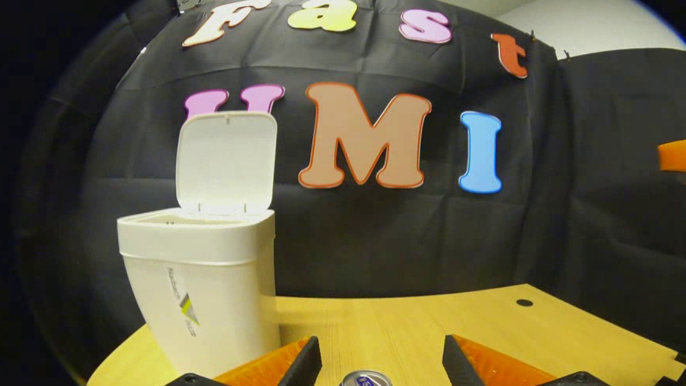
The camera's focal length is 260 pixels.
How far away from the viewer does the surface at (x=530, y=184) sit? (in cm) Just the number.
63

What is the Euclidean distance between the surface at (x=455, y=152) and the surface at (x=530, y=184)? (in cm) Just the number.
29

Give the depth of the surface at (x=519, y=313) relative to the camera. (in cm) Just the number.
43

